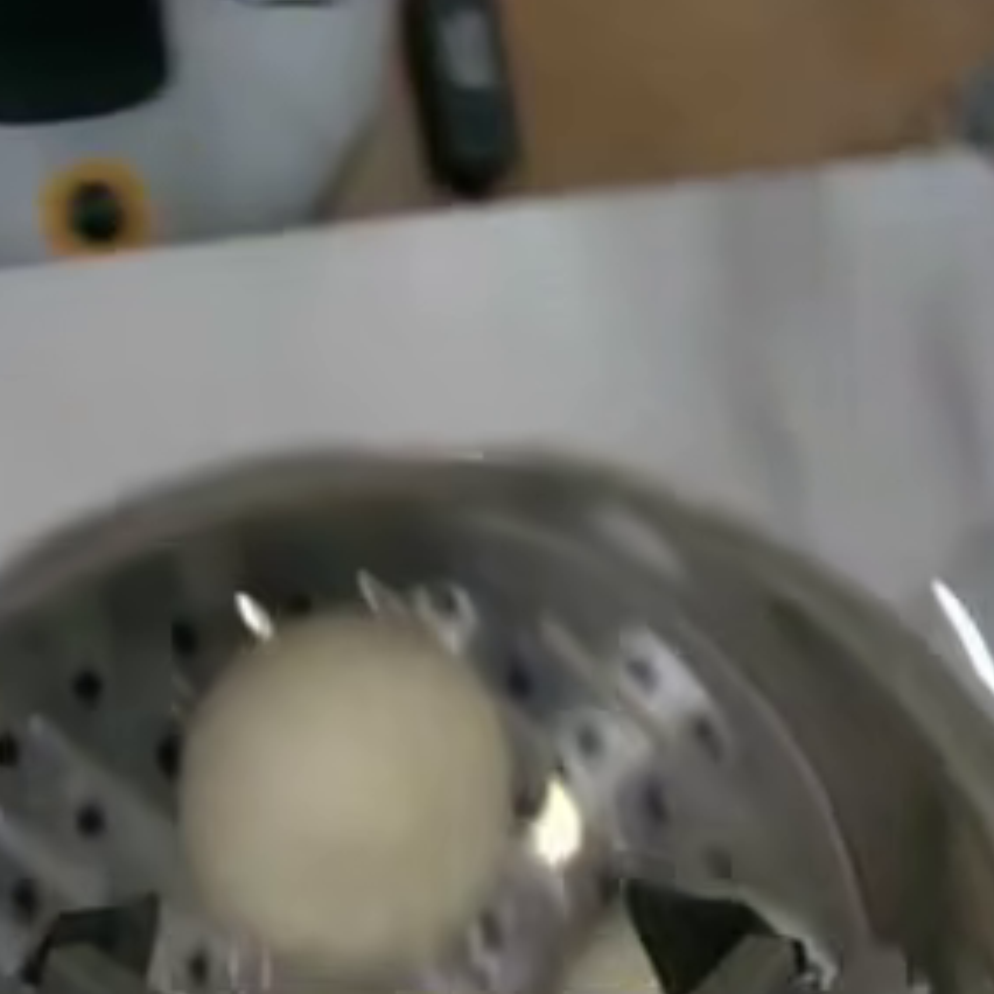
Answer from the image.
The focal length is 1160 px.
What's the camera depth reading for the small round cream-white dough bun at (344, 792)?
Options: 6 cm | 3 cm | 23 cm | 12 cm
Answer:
23 cm
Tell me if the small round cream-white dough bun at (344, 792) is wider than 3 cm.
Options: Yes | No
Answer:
Yes
